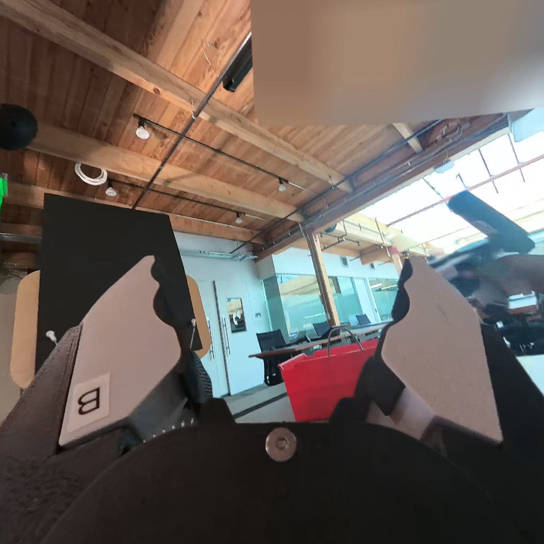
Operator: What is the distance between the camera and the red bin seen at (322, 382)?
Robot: Maybe 45.6 cm.
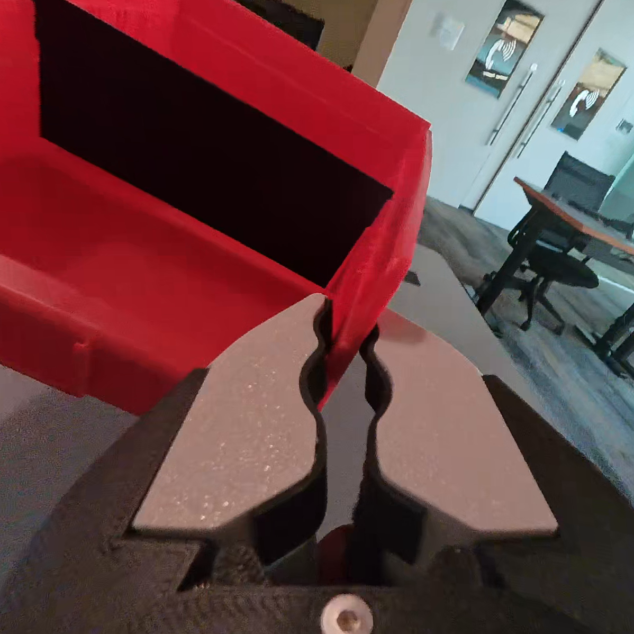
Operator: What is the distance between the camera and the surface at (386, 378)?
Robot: Maybe 9.3 cm.
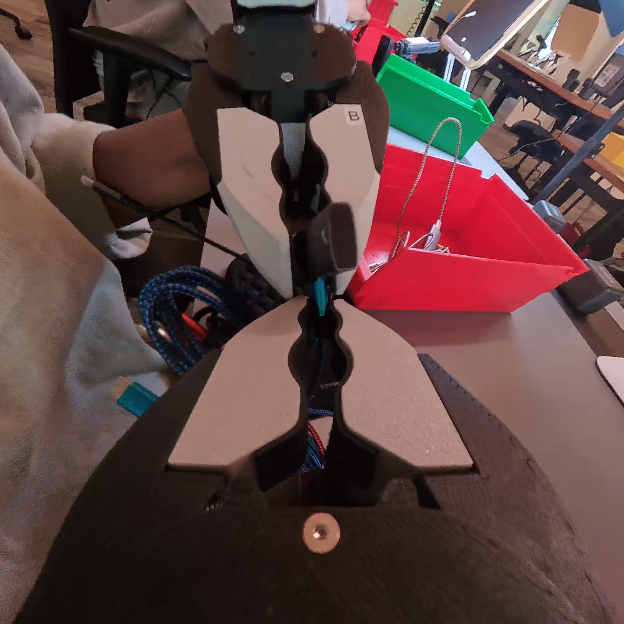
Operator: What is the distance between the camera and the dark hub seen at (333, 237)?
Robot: Maybe 10.2 cm.
